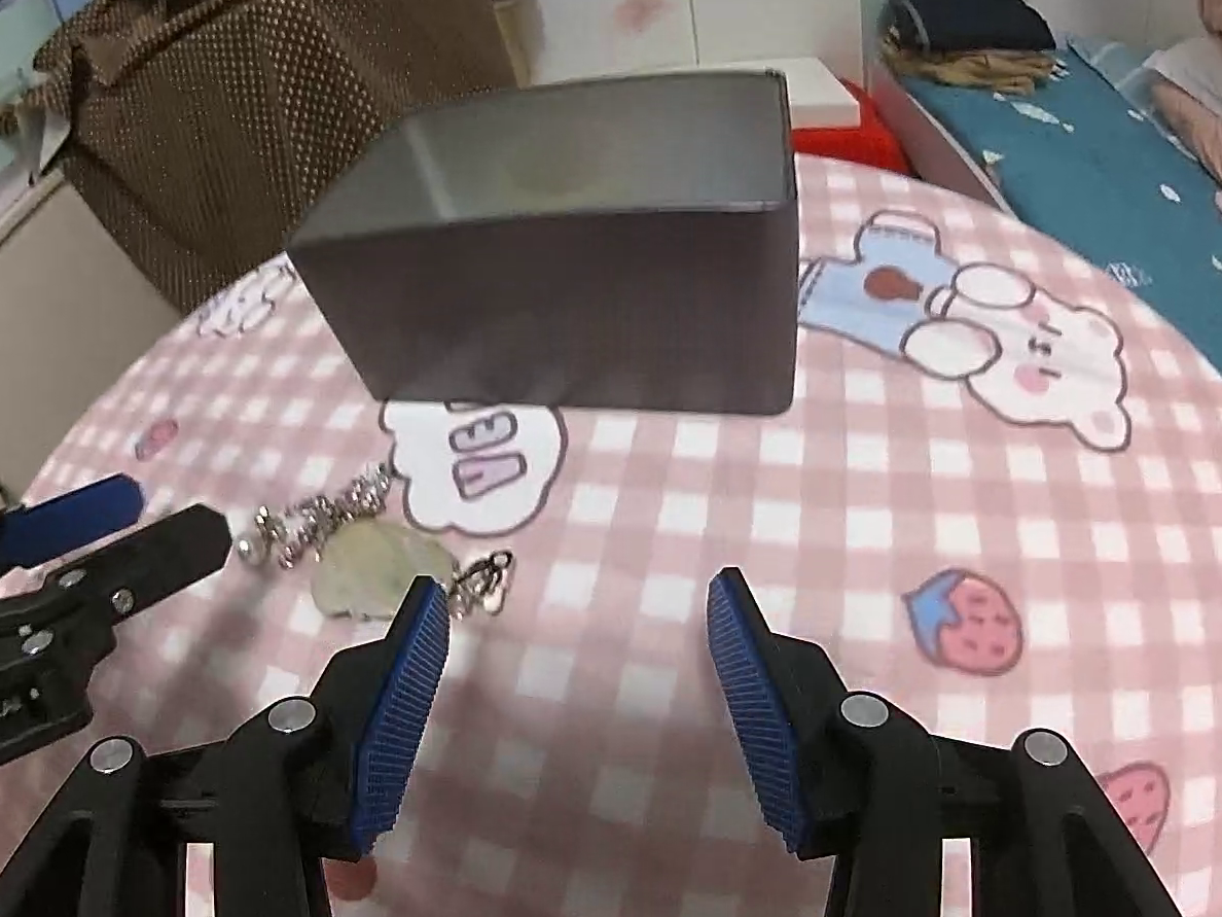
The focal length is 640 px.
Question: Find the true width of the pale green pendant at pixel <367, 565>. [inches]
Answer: 1.0 inches

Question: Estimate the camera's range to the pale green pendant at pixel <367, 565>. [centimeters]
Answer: 16.1 centimeters

